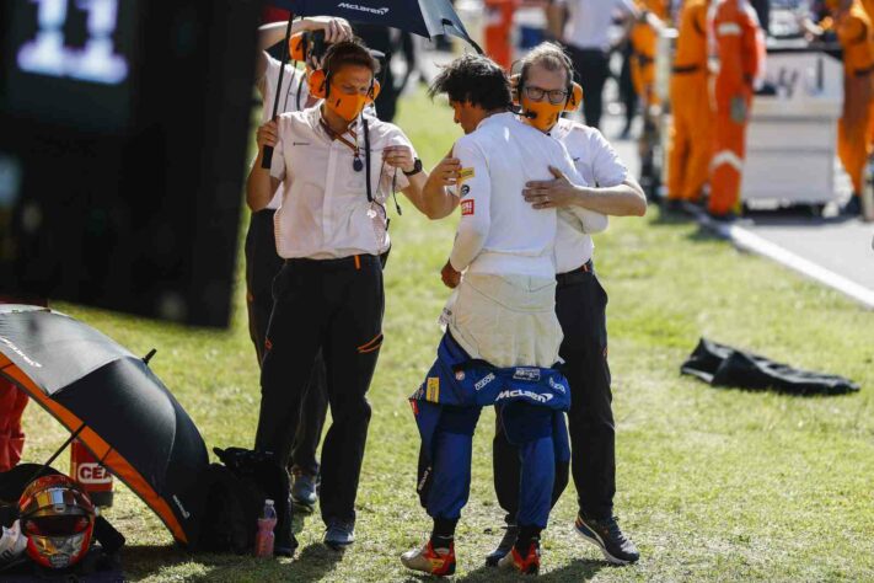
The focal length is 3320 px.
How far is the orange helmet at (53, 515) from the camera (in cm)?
1171.1
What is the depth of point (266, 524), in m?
12.695
